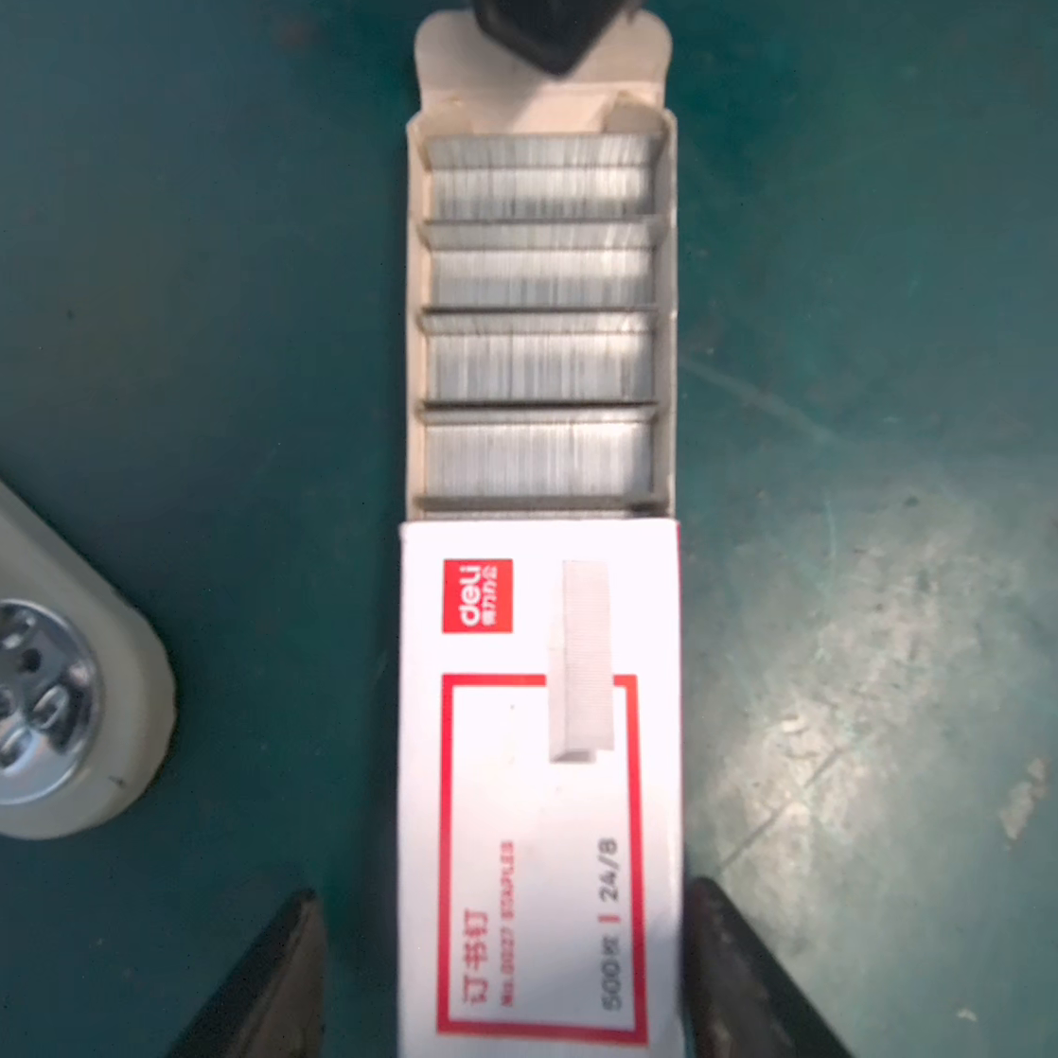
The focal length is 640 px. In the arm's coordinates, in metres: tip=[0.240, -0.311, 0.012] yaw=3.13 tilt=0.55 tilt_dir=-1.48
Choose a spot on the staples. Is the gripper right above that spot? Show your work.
Staples: at (538, 317)
Spot straight below the gripper: (496, 891)
Gap right in the image: about 0.007 m
Gap up in the image: about 0.079 m
Image right, in the arm's axes = (cos(yaw), sin(yaw)) = (cos(3.13), sin(3.13)) = (-1.000, 0.012)
Image up, in the arm's axes = (-sin(yaw), cos(yaw)) = (-0.012, -1.000)
Move = gap right * image right + gap up * image up = 0.007 * (-1.000, 0.012) + 0.079 * (-0.012, -1.000) = (-0.008, -0.079) m
Target = tip + move = (0.240, -0.311) + (-0.008, -0.079) = (0.232, -0.390) m
Length of the move = sqrt((-0.008)^2 + (-0.079)^2) = 0.079 m
Lined up (within 0.02 m)? 0.079 >= 0.02, so no
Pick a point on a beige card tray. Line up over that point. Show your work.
Beige card tray: at (449, 61)
Spot straight below the gripper: (496, 891)
Gap right in the image: about -0.005 m
Gap up in the image: about 0.114 m
Image right, in the arm's axes = (cos(yaw), sin(yaw)) = (cos(3.13), sin(3.13)) = (-1.000, 0.012)
Image up, in the arm's axes = (-sin(yaw), cos(yaw)) = (-0.012, -1.000)
Move = gap right * image right + gap up * image up = -0.005 * (-1.000, 0.012) + 0.114 * (-0.012, -1.000) = (0.004, -0.114) m
Target = tip + move = (0.240, -0.311) + (0.004, -0.114) = (0.244, -0.425) m
Length of the move = sqrt(0.004^2 + (-0.114)^2) = 0.114 m
Lined up before moving (within 0.02 m)? 0.114 >= 0.02, so no
